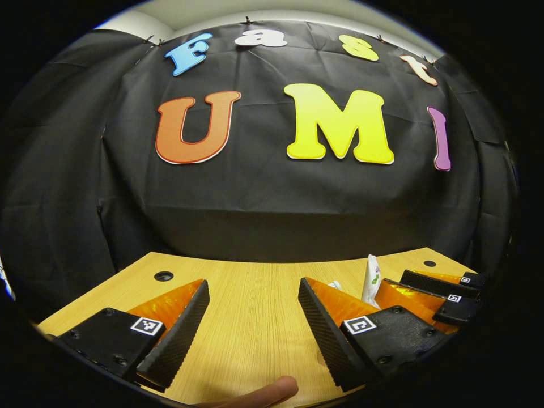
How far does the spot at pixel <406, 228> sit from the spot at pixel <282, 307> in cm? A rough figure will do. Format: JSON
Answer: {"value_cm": 51}
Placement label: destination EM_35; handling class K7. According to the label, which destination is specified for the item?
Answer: EM_35
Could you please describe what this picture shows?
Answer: The picture shows a wide-angle view of black and orange gripper jaws over a wooden table, with colourful letters mounted on a black curtain behind it.
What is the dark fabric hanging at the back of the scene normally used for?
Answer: Covering a wall or forming a backdrop
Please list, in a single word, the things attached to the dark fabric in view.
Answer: Letters
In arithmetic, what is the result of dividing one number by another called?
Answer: The result of a division is called the quotient.
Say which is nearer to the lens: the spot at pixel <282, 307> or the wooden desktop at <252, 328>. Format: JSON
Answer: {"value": "wooden desktop at <252, 328>"}
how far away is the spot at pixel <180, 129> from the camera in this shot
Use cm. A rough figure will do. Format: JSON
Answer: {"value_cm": 47}
